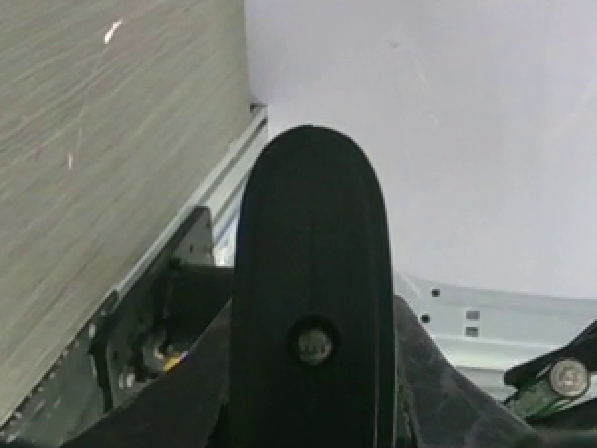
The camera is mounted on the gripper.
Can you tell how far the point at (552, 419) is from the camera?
It's roughly 21.5 cm from the lens.
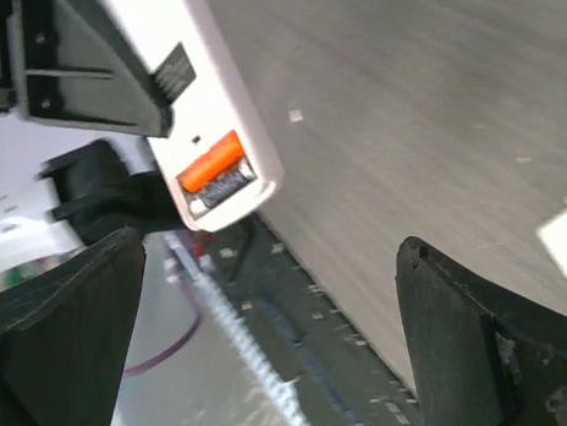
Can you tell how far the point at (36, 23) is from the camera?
It's roughly 22.9 cm from the lens.
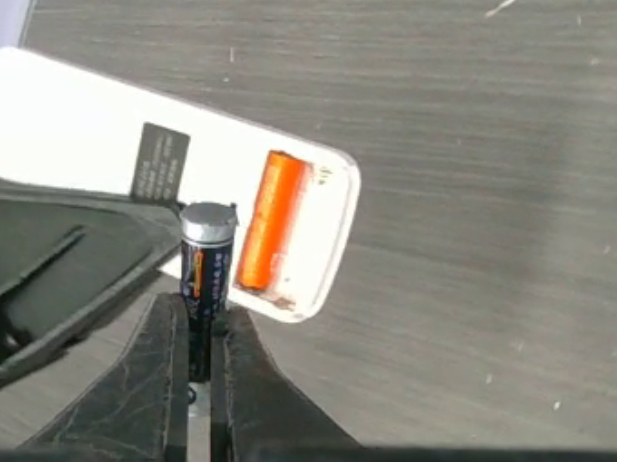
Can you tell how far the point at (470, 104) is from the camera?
It's roughly 44.3 cm from the lens.
